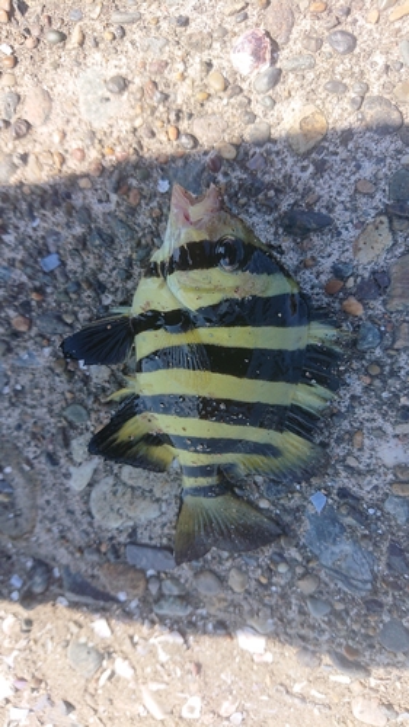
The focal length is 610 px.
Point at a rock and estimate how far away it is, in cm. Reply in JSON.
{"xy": [339, 551], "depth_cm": 25.9}
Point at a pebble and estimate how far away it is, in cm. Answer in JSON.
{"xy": [120, 505], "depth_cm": 27.0}
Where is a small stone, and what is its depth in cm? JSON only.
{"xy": [306, 130], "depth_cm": 24.5}
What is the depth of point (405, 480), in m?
0.254
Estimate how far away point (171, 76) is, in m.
0.251
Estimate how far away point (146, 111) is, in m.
0.252
